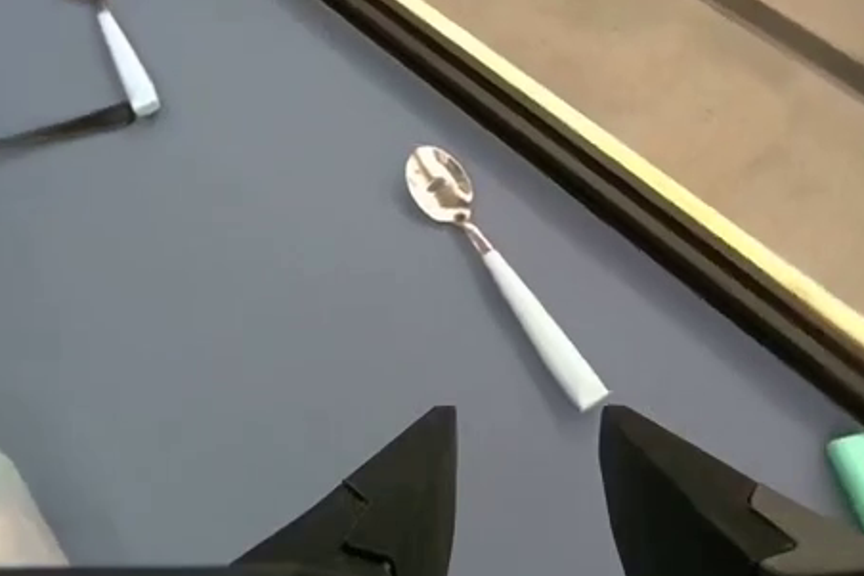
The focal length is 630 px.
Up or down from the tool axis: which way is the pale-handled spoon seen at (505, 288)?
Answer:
Down
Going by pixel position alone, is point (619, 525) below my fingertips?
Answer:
Yes
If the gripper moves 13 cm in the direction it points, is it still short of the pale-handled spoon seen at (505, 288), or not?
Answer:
Yes
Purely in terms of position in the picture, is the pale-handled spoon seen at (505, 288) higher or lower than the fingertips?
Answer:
Higher
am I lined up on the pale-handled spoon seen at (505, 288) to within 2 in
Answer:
Yes
